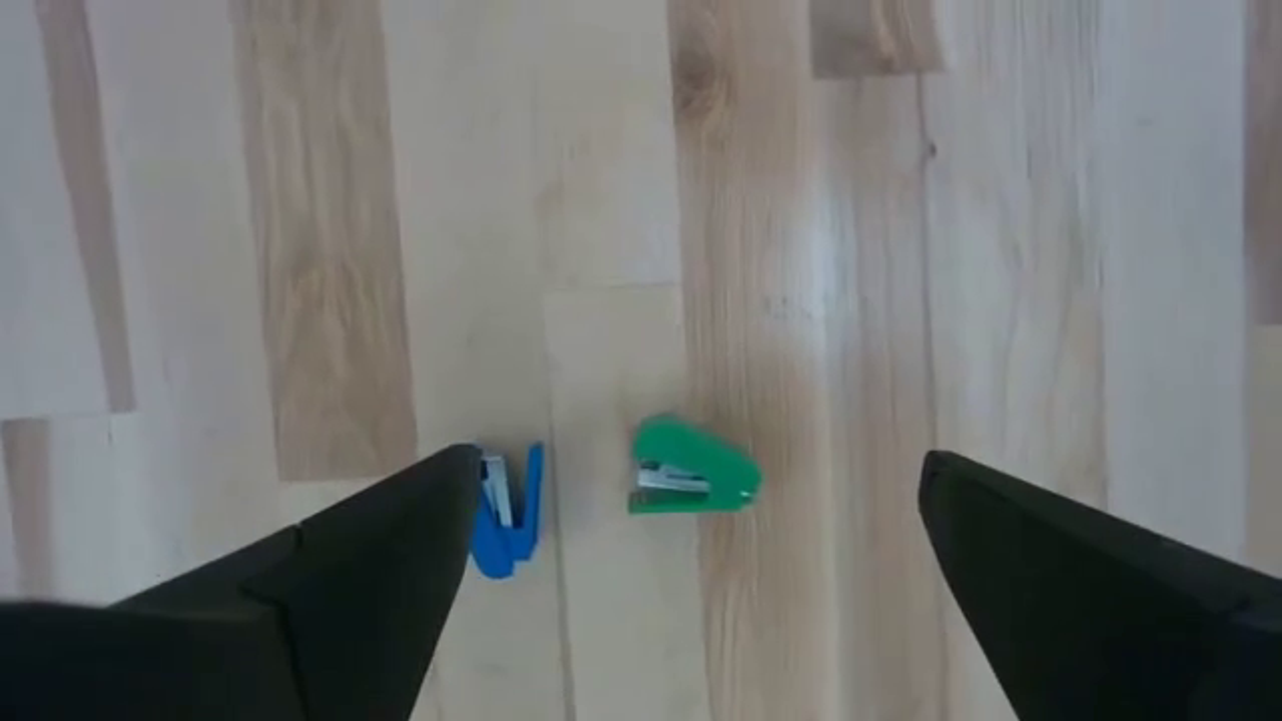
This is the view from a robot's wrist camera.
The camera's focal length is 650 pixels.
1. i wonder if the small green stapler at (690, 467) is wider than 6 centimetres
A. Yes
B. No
B
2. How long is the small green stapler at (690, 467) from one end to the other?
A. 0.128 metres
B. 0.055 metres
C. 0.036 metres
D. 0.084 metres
C
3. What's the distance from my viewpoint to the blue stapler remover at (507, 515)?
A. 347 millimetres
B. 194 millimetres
B
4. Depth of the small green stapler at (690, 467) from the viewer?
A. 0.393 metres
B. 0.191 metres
B
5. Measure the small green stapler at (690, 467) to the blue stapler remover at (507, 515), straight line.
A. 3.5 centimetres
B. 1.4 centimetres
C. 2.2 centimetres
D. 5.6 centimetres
D
